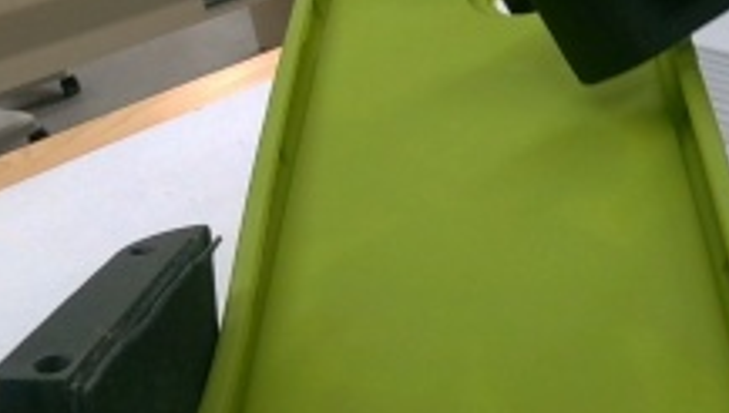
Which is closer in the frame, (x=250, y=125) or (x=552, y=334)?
(x=552, y=334)

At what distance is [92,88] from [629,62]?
7.388 feet

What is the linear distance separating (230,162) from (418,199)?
0.299m

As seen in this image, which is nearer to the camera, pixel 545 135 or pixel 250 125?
pixel 545 135

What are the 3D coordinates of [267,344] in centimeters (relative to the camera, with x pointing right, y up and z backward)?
(-1.3, -1.9, -10.0)

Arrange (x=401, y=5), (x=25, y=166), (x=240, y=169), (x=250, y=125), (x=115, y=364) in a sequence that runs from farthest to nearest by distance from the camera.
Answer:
(x=25, y=166) > (x=250, y=125) > (x=240, y=169) > (x=401, y=5) > (x=115, y=364)

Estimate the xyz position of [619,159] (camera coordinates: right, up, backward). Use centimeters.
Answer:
(4.1, 0.7, -11.4)

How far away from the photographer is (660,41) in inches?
4.66

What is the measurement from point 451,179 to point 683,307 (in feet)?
0.143

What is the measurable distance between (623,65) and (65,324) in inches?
3.71

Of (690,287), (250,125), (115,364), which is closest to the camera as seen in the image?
(115,364)

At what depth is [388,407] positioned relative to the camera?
0.091 m

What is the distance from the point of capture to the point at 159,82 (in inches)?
85.96

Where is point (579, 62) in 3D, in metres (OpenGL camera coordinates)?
(0.035, 0.024, -0.117)

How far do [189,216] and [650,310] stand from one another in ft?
0.982

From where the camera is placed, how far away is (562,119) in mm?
127

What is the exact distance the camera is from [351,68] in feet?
0.522

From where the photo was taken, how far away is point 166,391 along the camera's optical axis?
0.264 ft

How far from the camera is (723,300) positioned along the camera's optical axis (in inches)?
3.55

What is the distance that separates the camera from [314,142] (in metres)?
0.139

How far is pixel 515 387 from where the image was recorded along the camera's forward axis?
3.54 inches

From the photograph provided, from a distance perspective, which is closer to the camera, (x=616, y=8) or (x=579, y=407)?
(x=579, y=407)
